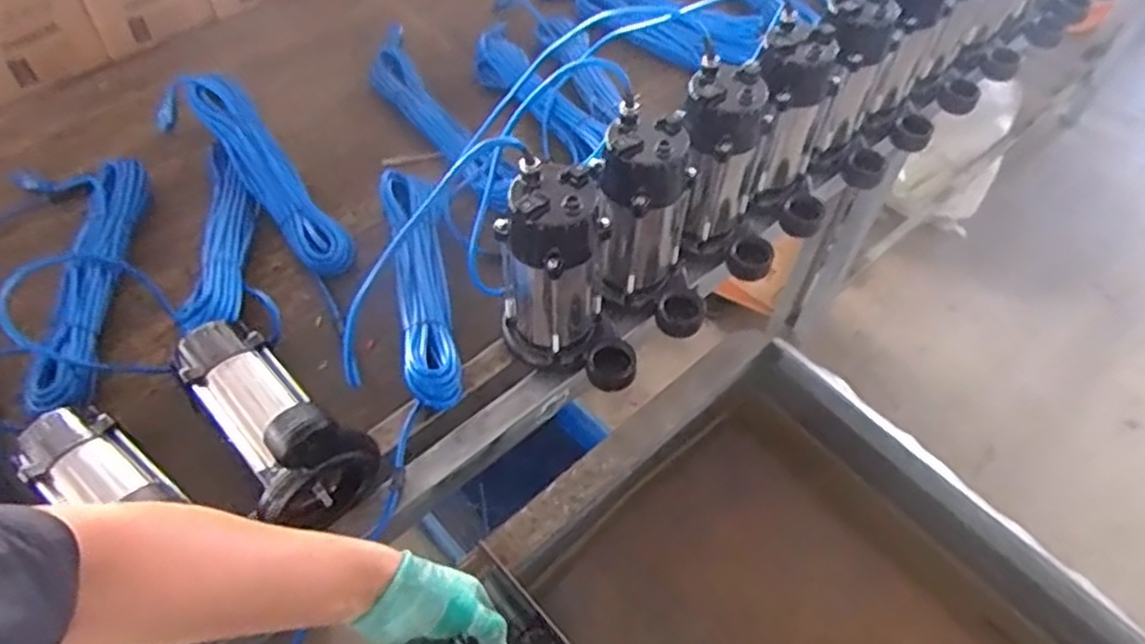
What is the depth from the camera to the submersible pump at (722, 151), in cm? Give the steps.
Opposite edges: (735, 64), (735, 277)
Actual span across the view ≈ 25.5 cm
Span in pixels = 277 - 64 = 213 px
Focal length ≈ 740 px
Distance = focal length · actual span / span in pixels = 740 · 25.5 / 213 = 88.6 cm
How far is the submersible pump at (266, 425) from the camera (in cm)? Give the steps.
Opposite edges: (178, 341), (356, 504)
Actual span across the view ≈ 24.0 cm
Span in pixels = √((356 - 178)² + (504 - 341)²) = 241 px
Distance = focal length · actual span / span in pixels = 740 · 24.0 / 241 = 73.7 cm
